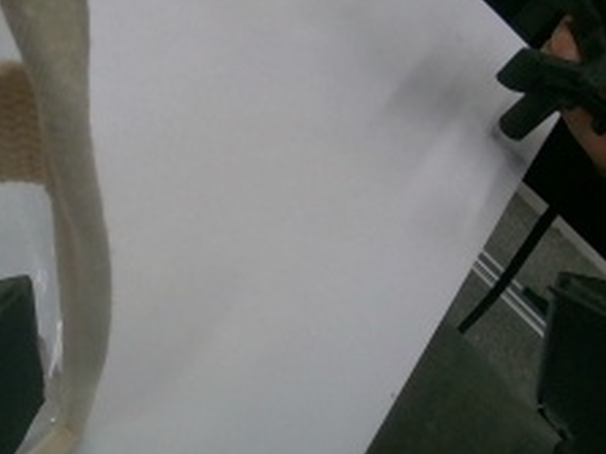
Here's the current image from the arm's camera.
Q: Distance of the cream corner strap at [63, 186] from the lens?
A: Roughly 8.1 cm.
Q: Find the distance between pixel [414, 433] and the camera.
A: Somewhere near 48.4 cm.
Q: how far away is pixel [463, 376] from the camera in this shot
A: Pixel [463, 376] sits about 51.0 cm away.
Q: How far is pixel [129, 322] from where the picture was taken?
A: I'd estimate 25.3 cm.
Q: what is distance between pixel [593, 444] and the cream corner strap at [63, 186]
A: approx 8.3 cm
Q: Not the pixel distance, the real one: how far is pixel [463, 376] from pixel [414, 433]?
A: The distance is about 6.6 cm.
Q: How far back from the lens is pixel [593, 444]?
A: Roughly 8.6 cm from the viewpoint.
